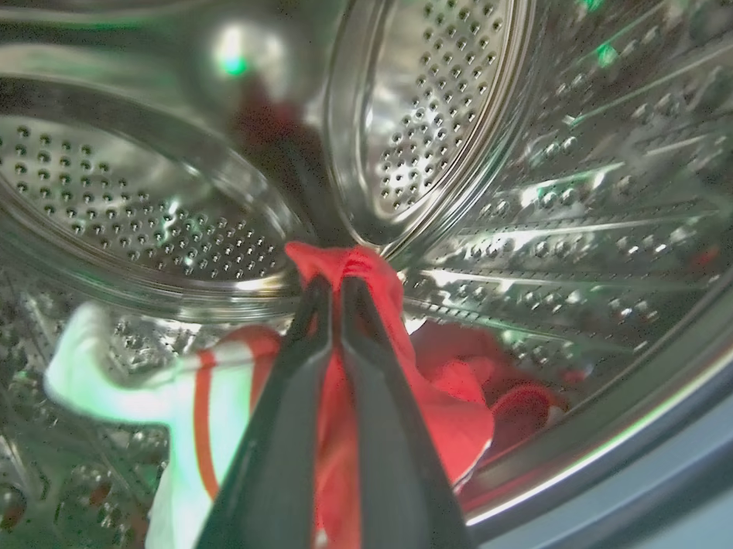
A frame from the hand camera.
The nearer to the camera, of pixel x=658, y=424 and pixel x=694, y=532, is pixel x=694, y=532.
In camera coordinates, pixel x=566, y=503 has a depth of 17.9 cm.
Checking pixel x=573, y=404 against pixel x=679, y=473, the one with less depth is pixel x=679, y=473.
